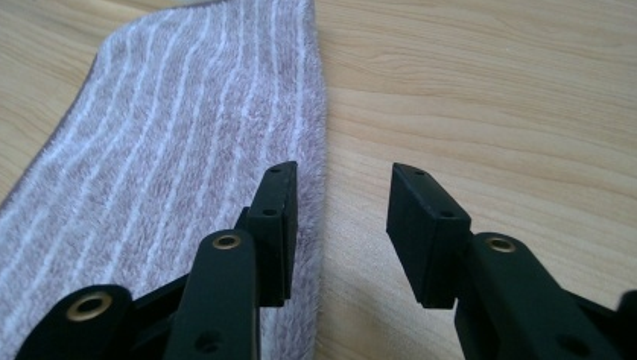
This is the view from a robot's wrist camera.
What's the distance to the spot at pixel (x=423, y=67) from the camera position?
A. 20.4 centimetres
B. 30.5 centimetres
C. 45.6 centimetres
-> A. 20.4 centimetres
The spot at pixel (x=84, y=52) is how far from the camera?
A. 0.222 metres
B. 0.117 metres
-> A. 0.222 metres
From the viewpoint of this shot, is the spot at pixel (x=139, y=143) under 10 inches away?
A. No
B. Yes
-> B. Yes
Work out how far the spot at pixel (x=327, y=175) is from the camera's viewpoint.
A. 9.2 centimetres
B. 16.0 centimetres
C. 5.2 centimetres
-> B. 16.0 centimetres
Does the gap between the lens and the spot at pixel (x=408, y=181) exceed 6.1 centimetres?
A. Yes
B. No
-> A. Yes
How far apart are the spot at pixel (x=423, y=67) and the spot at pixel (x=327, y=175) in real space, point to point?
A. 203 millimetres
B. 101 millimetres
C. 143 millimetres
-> B. 101 millimetres
